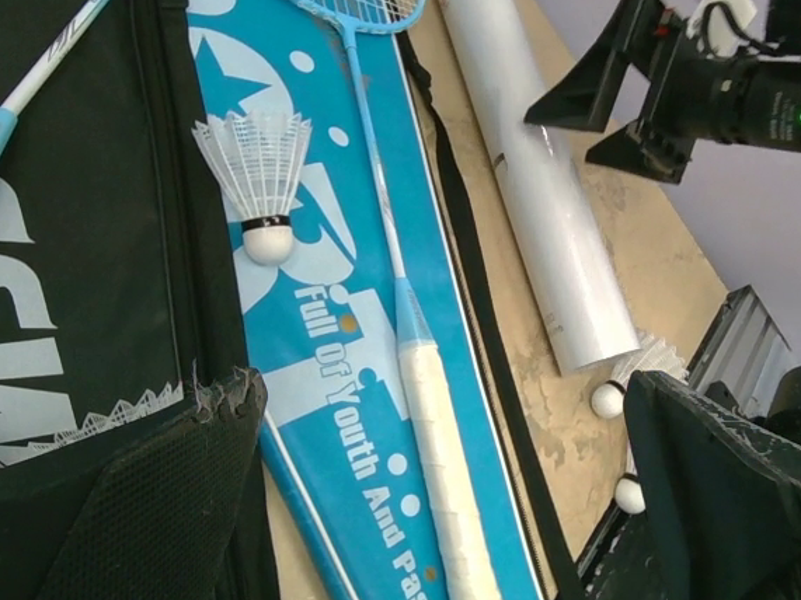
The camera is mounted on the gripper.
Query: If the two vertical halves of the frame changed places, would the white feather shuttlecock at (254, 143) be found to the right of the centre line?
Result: yes
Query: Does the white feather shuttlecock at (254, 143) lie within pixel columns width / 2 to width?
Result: no
